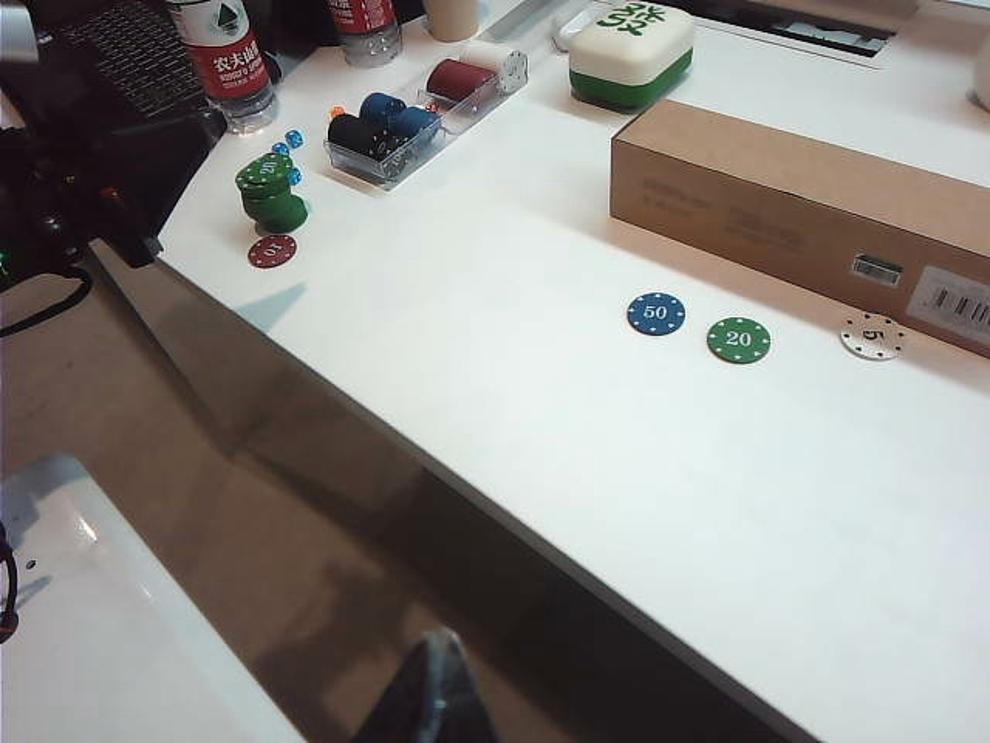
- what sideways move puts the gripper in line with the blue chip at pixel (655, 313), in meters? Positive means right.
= 0.104
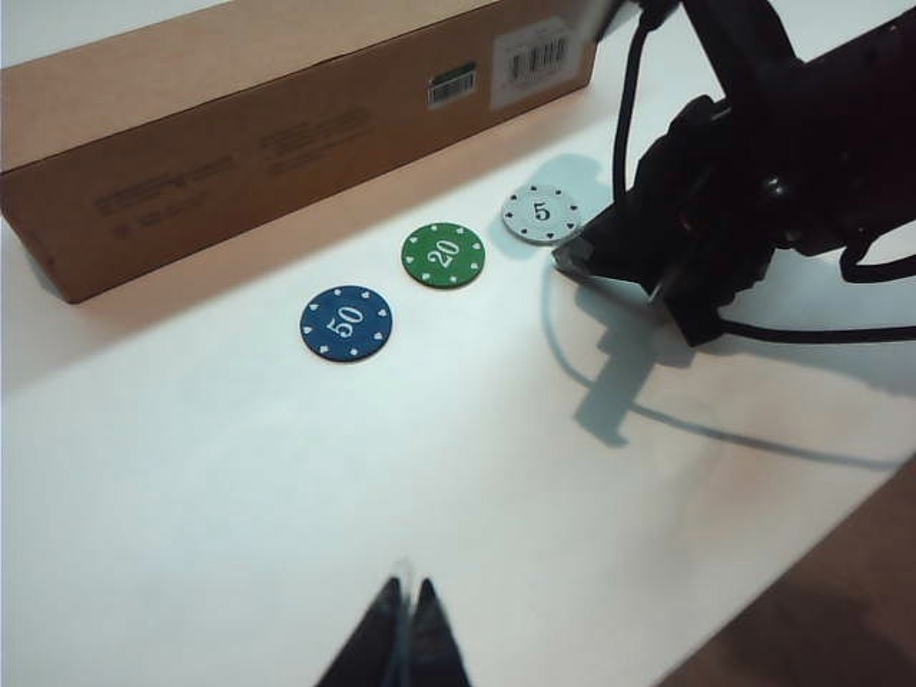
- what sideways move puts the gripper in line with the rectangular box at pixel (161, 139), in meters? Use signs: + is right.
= -0.111
